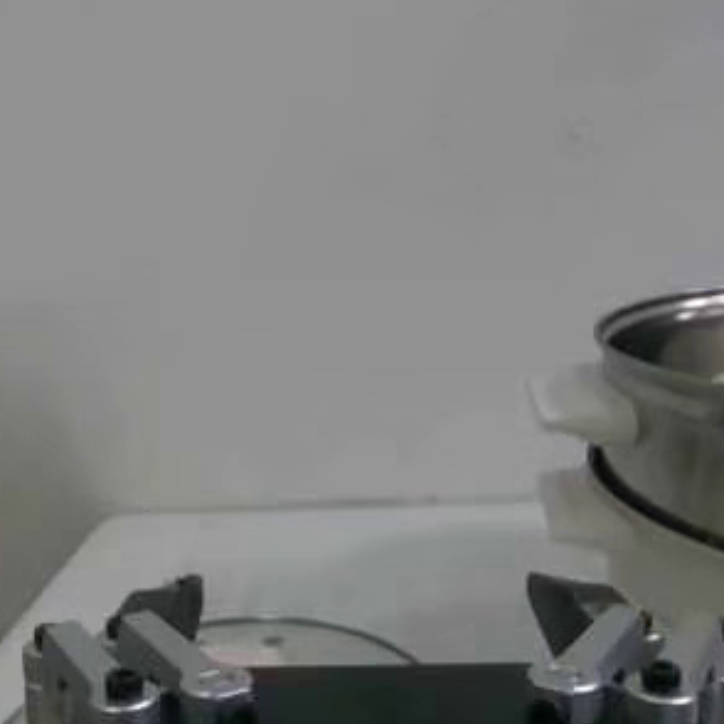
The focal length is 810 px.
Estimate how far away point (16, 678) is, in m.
0.549
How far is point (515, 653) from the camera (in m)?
0.536
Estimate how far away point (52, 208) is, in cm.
72.8
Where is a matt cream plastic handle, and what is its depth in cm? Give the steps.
Location: (582, 410)
Opposite edges: (540, 424), (627, 397)
Apparent size = √((627 − 540)² + (424 − 397)²) = 91 px
Physical size ≈ 4.3 cm
Distance = focal length × physical size / apparent size = 810 × 4.3 / 91 = 38.3 cm
